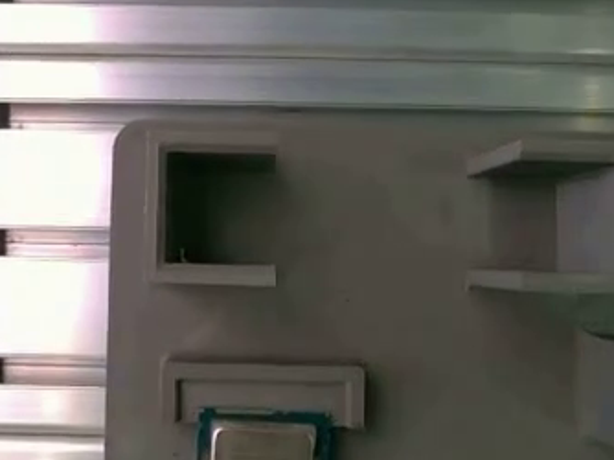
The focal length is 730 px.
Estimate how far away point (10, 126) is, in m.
0.234
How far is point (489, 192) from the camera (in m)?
0.221
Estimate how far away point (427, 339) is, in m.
0.220
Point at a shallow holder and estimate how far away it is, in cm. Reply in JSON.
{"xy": [567, 199], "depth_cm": 21.3}
